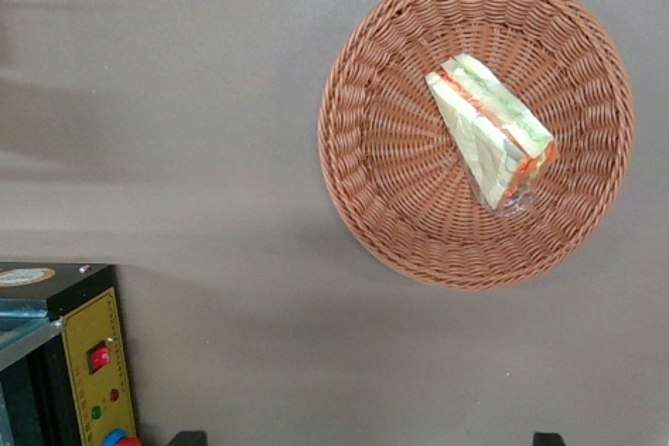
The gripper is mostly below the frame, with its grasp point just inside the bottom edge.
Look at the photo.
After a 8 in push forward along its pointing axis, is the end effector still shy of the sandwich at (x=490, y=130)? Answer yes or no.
yes
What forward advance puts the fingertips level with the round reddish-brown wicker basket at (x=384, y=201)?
0.418 m
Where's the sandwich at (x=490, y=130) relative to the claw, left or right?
right
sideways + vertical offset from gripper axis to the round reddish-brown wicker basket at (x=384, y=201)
0.018 m left; 0.049 m up
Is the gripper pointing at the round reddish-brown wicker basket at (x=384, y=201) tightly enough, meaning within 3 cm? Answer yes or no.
no
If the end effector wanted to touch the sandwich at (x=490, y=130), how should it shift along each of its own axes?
0.075 m right; 0.113 m up; 0.311 m forward
